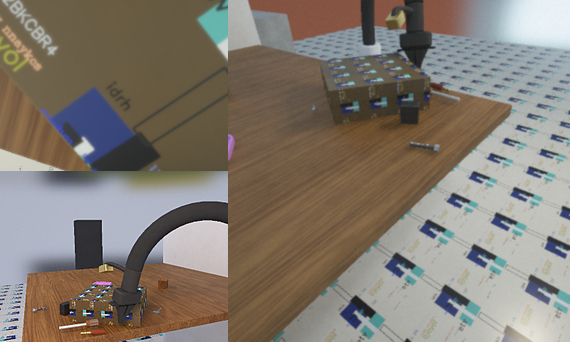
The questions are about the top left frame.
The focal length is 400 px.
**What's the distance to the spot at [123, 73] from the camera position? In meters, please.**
about 0.087 meters

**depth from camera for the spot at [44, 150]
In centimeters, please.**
about 17.8 centimeters

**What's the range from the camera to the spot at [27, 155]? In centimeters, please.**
about 17.9 centimeters

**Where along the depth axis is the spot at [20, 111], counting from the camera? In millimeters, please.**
about 172 millimeters

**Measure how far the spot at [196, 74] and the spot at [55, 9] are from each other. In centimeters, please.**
about 3.3 centimeters

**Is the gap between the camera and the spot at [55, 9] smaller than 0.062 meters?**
no

